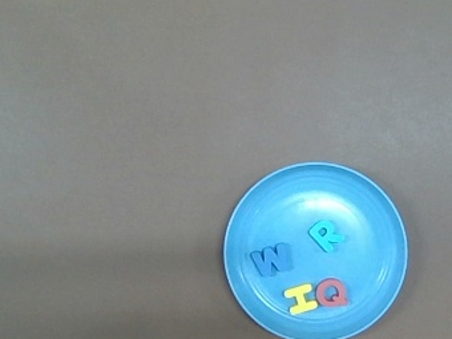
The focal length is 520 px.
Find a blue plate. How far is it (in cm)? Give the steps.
Location: (317, 238)
Endpoints: (251, 188), (379, 316)
Apparent span = sqrt((379 - 251)**2 + (316 - 188)**2) = 181 px
True span ~ 19.6 cm
Distance = focal length * true span / apparent span = 520 * 19.6 / 181 = 56.3 cm
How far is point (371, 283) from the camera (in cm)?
57.6
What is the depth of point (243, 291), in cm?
56.7
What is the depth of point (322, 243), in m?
0.57
